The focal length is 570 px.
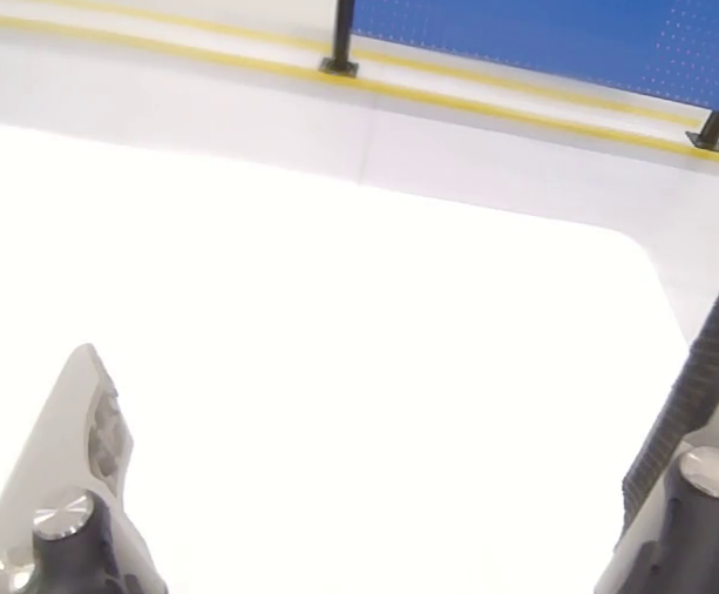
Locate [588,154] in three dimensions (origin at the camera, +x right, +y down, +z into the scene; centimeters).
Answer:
(81.3, -51.6, 198.8)

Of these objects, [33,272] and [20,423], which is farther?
[33,272]

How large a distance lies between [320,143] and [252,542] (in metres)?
1.671

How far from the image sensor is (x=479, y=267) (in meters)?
0.366

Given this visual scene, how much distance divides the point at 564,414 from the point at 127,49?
7.315 ft

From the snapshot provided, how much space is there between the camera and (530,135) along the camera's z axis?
2020 millimetres

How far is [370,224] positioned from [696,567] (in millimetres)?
329

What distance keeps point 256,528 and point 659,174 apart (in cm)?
213.7

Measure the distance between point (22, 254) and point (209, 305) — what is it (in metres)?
0.111

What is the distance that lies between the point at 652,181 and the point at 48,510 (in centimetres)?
217.5

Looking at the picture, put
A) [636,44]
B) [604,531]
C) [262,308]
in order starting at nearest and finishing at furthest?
[604,531], [262,308], [636,44]

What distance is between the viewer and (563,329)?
0.329 metres

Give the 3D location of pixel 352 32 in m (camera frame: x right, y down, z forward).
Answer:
(-0.035, -0.970, 2.091)

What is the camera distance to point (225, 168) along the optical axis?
41.6 centimetres

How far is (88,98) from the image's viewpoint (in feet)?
5.992

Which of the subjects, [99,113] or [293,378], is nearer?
[293,378]

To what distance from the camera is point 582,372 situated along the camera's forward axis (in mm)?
304

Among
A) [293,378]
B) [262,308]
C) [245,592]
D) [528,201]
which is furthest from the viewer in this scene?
[528,201]

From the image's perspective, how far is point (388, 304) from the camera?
32.8 centimetres

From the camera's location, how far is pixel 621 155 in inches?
79.82

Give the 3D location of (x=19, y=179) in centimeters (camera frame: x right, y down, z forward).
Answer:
(-22.1, -7.6, 37.8)

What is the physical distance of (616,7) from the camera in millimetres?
1918

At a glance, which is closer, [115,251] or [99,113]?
[115,251]
